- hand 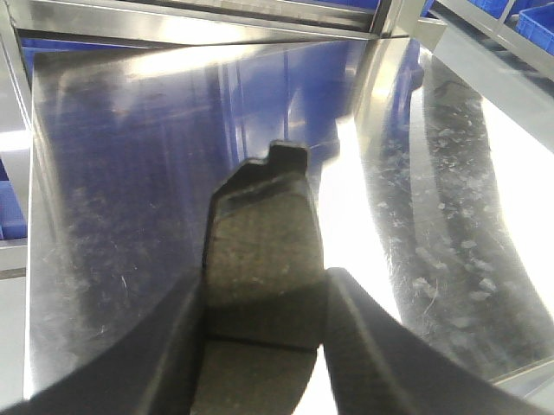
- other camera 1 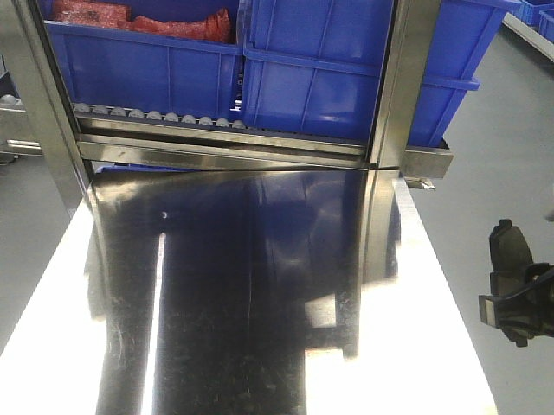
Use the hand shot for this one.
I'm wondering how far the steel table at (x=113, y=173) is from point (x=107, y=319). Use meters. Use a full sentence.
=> The steel table at (x=113, y=173) lies at a distance from point (x=107, y=319) of about 0.162 m.
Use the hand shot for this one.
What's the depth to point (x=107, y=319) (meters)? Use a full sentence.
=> Point (x=107, y=319) is at a depth of 0.314 m.
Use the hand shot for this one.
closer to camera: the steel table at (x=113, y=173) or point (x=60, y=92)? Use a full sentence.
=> The nearer to the camera, of the steel table at (x=113, y=173) and point (x=60, y=92), is the steel table at (x=113, y=173).
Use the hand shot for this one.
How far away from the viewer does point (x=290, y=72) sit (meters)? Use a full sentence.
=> The distance between the lens and point (x=290, y=72) is 0.625 m.
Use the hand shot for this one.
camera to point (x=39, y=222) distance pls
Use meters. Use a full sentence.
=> The estimated depth of point (x=39, y=222) from the camera is 0.371 m.
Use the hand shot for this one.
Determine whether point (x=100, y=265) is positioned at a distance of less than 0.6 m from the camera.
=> yes
